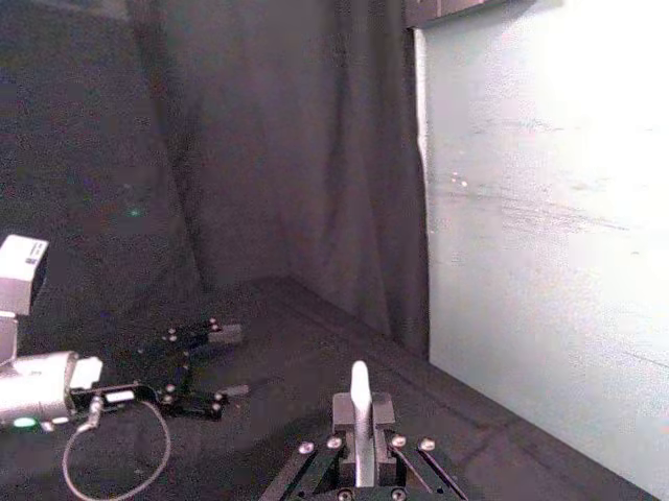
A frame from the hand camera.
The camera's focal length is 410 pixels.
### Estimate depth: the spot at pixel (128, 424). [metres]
Maybe 0.483 metres.

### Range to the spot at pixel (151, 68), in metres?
Roughly 0.689 metres from the viewpoint.

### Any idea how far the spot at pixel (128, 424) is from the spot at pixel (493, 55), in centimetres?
Just about 76.7 centimetres.

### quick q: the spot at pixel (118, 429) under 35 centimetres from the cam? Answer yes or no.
no

